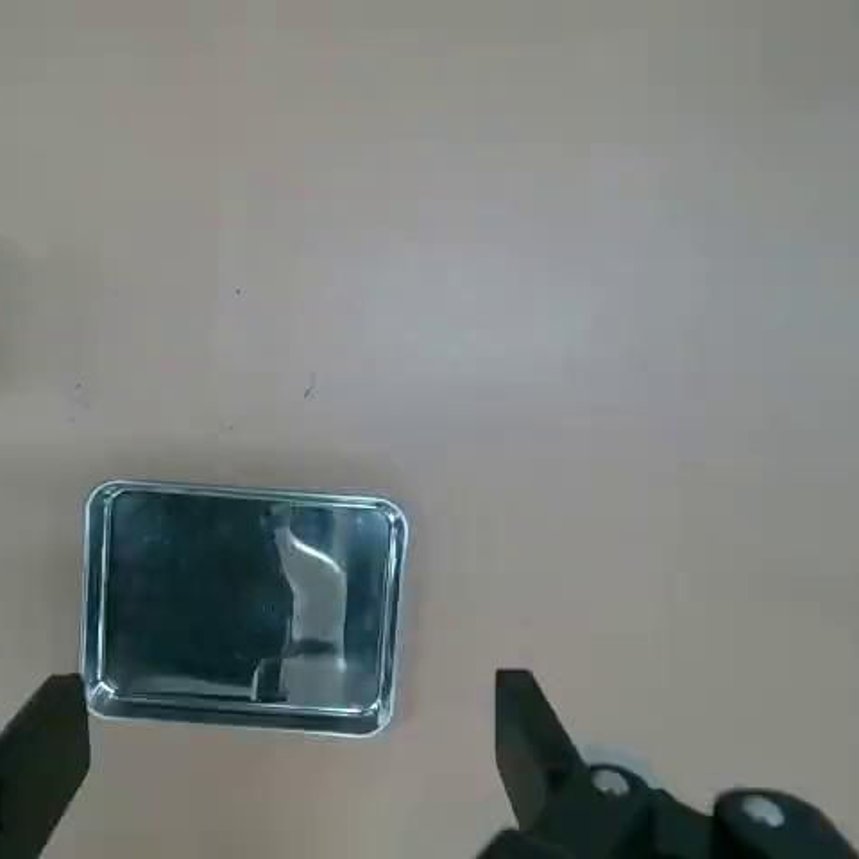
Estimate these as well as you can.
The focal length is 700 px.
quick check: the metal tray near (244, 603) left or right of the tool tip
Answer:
To bring the tool in line with the metal tray near (244, 603), nudge it left.
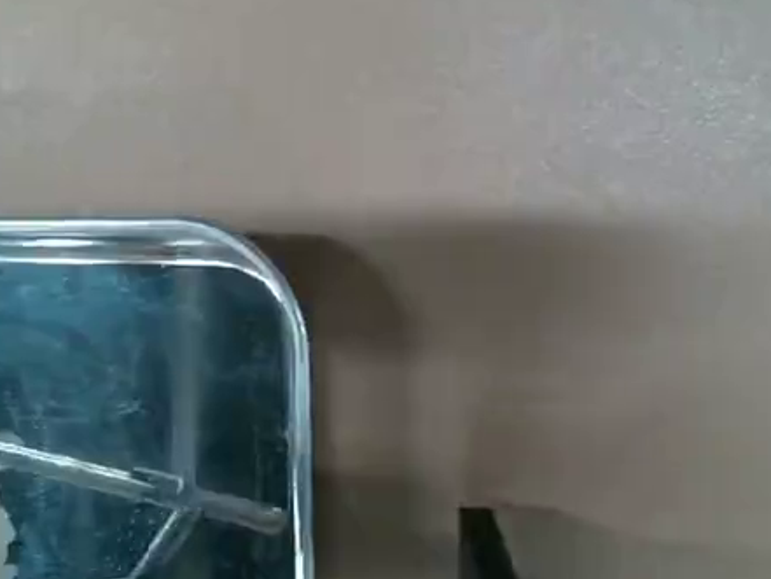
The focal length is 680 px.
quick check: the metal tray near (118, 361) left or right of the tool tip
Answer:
To bring the tool in line with the metal tray near (118, 361), nudge it left.
